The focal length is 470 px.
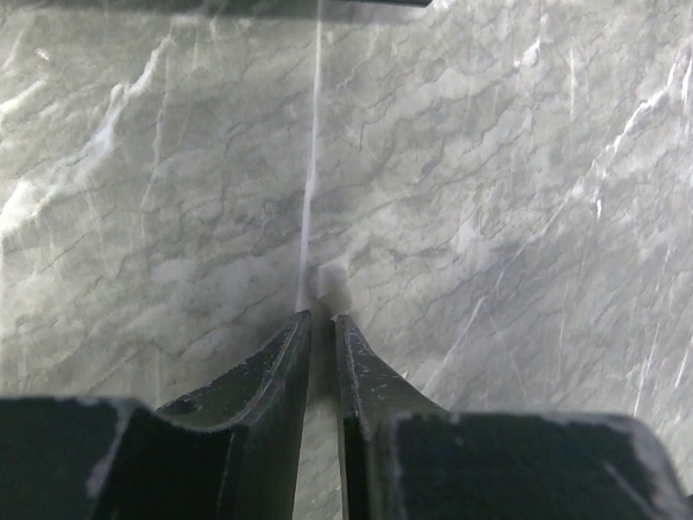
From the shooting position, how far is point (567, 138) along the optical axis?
0.206m

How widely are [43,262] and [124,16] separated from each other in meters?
0.064

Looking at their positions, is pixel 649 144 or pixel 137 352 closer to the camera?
pixel 137 352

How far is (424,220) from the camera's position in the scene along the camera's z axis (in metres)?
0.172

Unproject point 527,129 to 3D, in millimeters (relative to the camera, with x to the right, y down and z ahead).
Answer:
(74, -54, 192)

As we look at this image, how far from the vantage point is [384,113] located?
0.157 m

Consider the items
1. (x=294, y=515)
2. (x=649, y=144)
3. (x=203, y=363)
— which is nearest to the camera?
(x=203, y=363)

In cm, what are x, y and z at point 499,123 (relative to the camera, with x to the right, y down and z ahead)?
(6.0, -5.4, 18.4)

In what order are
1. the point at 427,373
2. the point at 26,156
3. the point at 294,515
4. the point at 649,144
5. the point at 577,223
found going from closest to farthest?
the point at 26,156
the point at 294,515
the point at 427,373
the point at 577,223
the point at 649,144

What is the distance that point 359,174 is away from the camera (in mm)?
156

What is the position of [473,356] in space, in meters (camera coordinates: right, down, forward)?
(0.054, 0.041, 0.197)

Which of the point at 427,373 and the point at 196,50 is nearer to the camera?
the point at 196,50

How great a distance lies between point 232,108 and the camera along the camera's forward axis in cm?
13.1

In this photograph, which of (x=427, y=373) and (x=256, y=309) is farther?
(x=427, y=373)

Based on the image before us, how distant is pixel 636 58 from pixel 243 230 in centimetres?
20.7

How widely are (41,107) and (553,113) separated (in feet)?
0.611

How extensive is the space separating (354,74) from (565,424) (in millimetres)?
136

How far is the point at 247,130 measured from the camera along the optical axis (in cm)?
13.5

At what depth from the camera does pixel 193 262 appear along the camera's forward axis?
0.132 meters

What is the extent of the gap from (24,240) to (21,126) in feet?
0.088

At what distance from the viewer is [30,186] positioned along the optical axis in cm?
11.0

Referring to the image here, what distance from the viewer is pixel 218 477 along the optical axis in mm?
51

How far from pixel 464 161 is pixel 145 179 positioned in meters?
0.114
